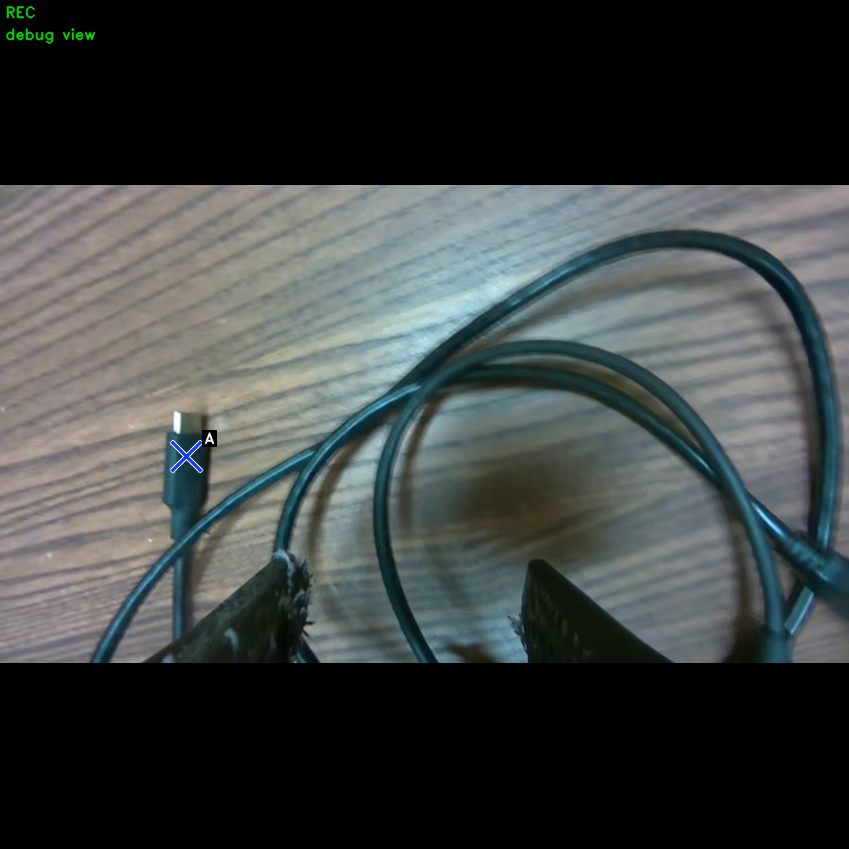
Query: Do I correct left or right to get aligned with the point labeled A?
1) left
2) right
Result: 1) left
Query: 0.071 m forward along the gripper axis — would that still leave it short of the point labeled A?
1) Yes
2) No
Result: 2) No
